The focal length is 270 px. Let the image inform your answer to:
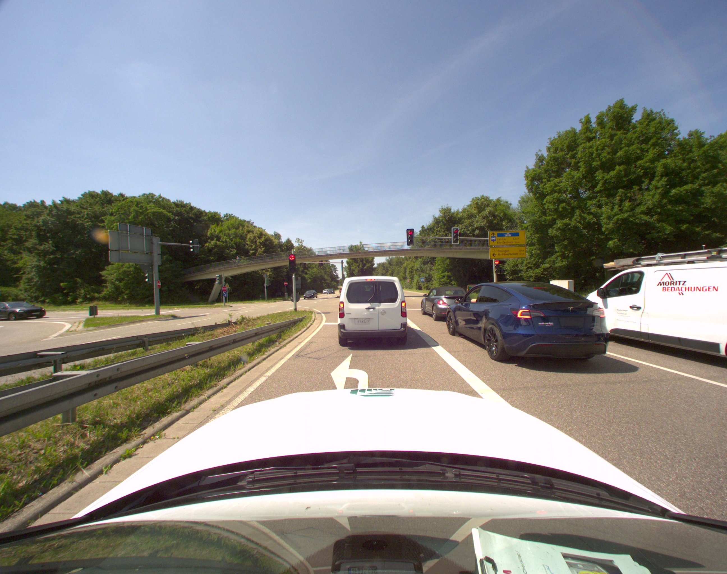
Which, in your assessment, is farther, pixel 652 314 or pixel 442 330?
pixel 442 330

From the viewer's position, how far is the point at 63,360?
4706 mm

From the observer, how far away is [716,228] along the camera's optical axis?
18.1 m

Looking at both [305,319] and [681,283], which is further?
[305,319]

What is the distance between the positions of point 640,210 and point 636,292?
602 inches

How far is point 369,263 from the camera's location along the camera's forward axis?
49.2m

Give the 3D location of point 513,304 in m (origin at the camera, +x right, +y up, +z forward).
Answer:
(2.73, -0.36, 5.11)

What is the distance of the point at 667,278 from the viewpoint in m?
5.61

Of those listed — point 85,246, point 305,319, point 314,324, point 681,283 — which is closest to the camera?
point 681,283

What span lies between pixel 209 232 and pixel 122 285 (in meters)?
15.6

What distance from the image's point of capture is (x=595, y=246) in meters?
23.4

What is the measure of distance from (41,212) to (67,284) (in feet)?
62.6

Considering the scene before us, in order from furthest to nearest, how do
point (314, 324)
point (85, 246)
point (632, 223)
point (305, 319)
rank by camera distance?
point (85, 246) → point (632, 223) → point (305, 319) → point (314, 324)

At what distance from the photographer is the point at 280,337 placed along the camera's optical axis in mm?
8003

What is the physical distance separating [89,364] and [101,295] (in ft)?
178

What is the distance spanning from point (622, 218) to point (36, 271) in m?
74.0

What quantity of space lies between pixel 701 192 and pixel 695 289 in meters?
18.9

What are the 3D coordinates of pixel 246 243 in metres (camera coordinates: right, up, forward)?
(-26.22, 8.89, 58.58)

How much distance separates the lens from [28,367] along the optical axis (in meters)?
4.55

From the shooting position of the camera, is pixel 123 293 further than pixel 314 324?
Yes

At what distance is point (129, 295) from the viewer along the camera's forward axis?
142ft

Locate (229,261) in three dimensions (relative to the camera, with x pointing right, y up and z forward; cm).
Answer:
(-2735, 459, 5345)

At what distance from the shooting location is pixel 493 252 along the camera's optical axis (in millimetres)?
22559
